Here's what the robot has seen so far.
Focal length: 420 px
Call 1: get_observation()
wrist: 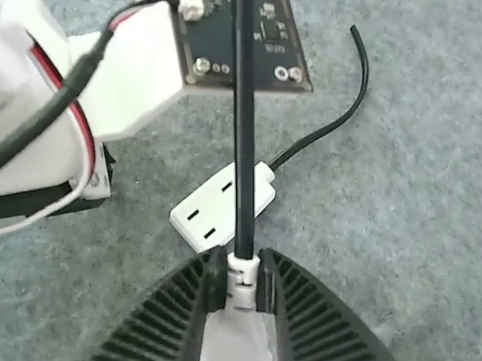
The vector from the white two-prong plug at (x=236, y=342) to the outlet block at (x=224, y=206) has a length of 8.9 cm.
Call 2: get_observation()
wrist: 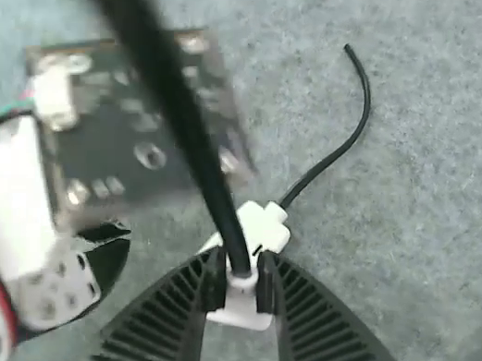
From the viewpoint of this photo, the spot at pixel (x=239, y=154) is 8.6 cm away.
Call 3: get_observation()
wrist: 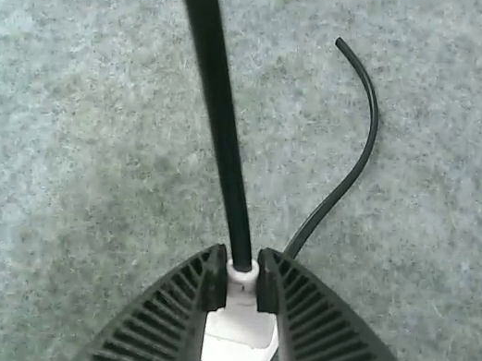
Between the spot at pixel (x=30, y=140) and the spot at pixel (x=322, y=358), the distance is 18.9 cm.
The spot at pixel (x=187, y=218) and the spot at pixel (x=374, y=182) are 8.5 cm apart.
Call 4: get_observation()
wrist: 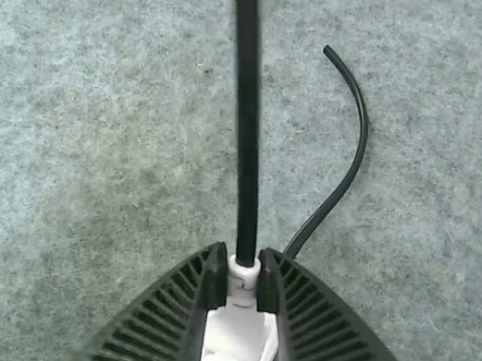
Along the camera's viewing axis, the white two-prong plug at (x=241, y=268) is 12.0 cm out.
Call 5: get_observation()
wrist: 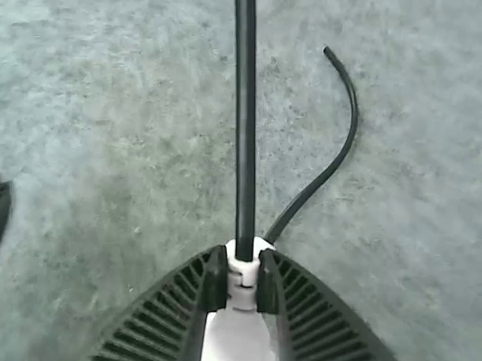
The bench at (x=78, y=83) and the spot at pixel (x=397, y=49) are 17.9 cm apart.
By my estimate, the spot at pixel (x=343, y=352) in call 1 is 8.5 cm from the camera.
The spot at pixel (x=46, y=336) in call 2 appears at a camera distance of 20.6 cm.
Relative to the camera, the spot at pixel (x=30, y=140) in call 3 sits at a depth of 21.8 cm.
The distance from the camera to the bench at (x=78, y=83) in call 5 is 24.5 cm.
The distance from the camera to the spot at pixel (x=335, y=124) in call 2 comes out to 24.0 cm.
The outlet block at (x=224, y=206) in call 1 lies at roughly 20.7 cm from the camera.
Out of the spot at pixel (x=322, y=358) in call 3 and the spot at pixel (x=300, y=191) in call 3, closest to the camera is the spot at pixel (x=322, y=358) in call 3.
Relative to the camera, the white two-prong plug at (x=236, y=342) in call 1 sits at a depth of 12.5 cm.
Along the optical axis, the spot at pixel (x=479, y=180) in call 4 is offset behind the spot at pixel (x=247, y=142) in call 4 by 6.0 cm.
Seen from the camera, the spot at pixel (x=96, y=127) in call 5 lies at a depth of 23.3 cm.
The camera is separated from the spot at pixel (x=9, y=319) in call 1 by 20.3 cm.
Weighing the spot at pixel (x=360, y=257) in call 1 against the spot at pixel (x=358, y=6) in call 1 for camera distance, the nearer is the spot at pixel (x=360, y=257) in call 1.
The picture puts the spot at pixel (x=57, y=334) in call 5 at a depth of 19.8 cm.
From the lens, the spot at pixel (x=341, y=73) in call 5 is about 22.6 cm away.
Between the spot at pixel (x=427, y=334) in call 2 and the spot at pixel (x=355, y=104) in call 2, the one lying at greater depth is the spot at pixel (x=355, y=104) in call 2.
